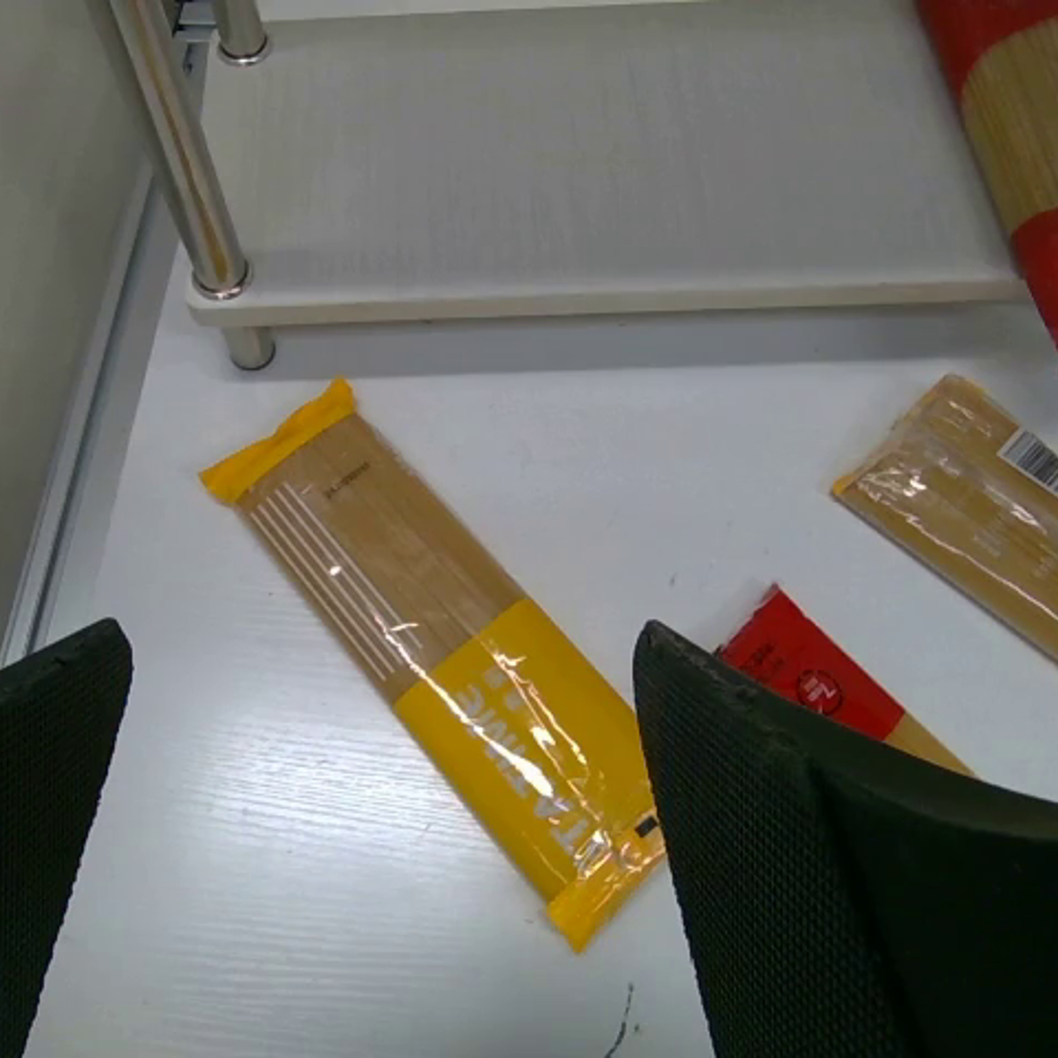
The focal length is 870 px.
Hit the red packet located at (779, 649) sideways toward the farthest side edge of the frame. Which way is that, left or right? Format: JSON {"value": "left"}
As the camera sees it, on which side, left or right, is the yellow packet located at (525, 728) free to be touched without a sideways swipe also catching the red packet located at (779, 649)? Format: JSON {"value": "left"}
